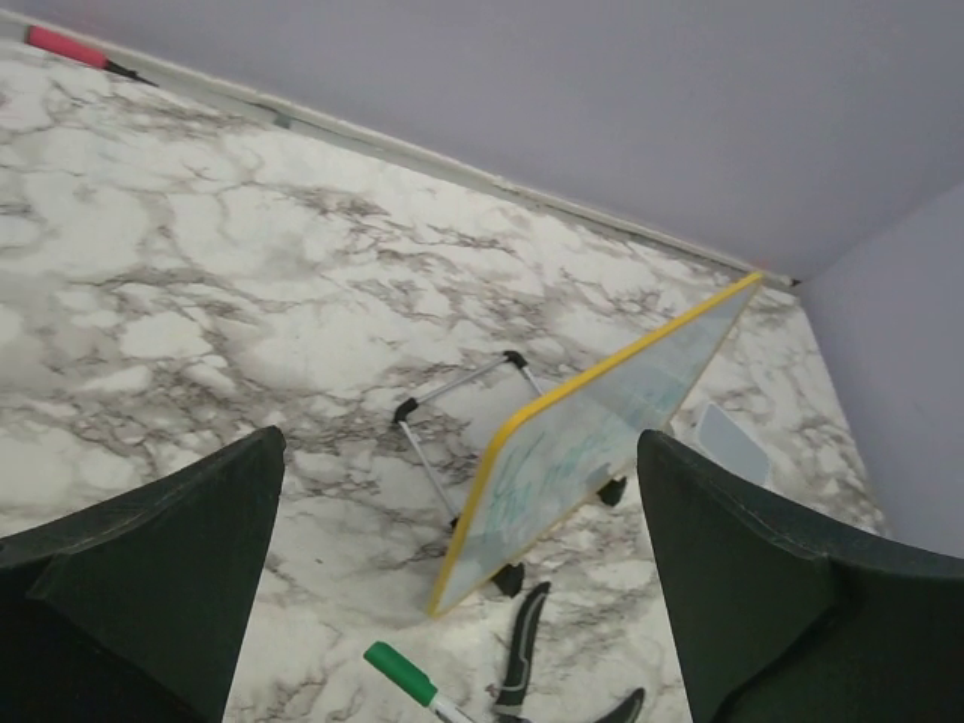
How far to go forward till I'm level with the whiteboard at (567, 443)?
Around 11.2 cm forward.

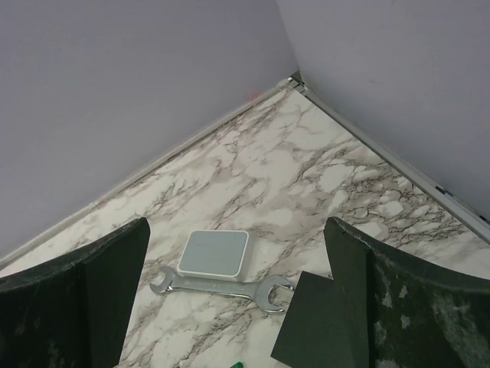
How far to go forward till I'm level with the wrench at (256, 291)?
Around 6.4 cm forward.

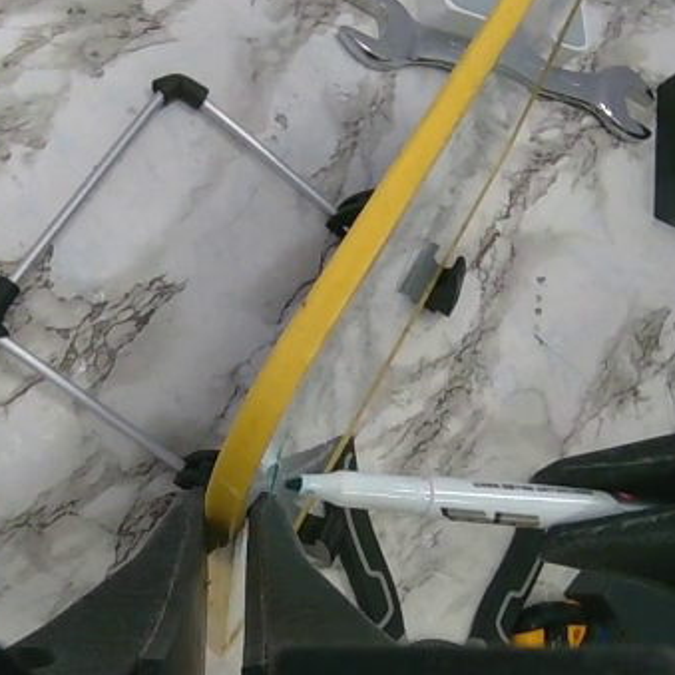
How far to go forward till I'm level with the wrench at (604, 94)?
Around 36.9 cm forward.

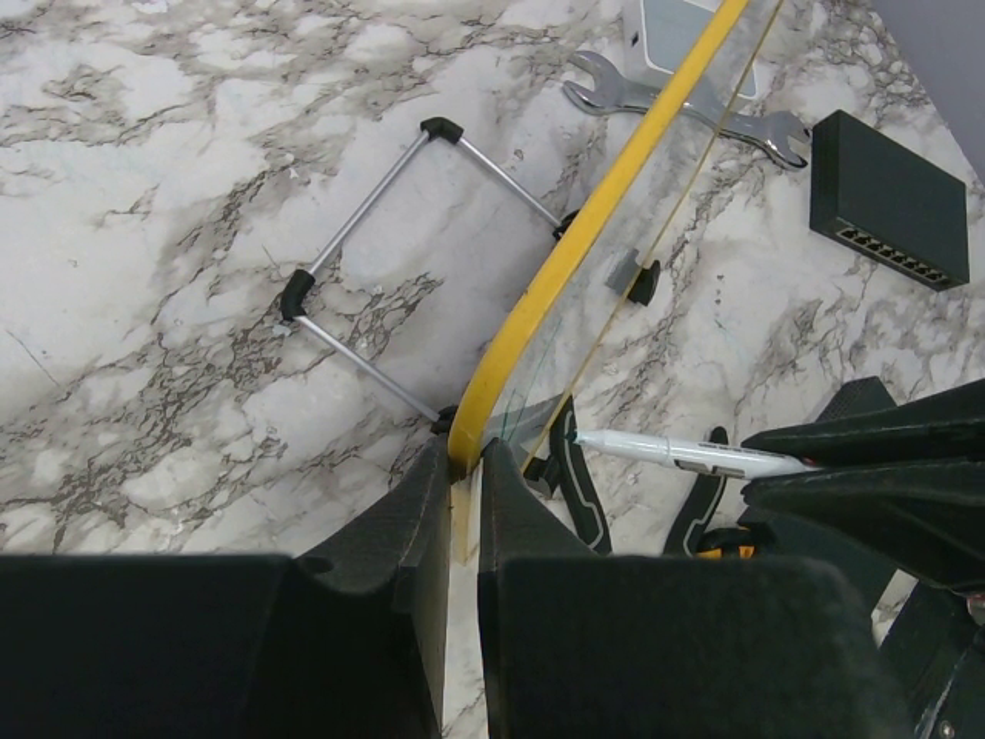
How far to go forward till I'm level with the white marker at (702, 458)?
Around 2.0 cm forward.

